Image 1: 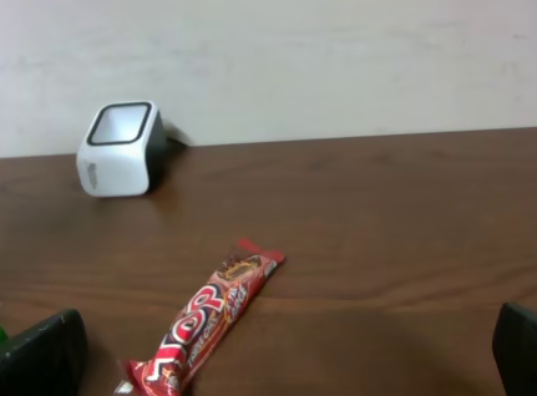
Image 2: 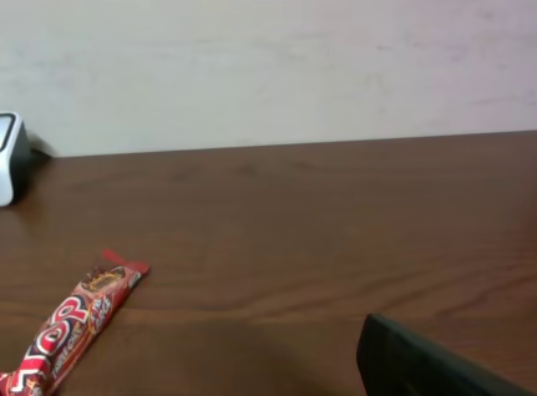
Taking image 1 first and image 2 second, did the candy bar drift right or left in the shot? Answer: Left
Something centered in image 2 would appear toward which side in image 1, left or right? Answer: Right
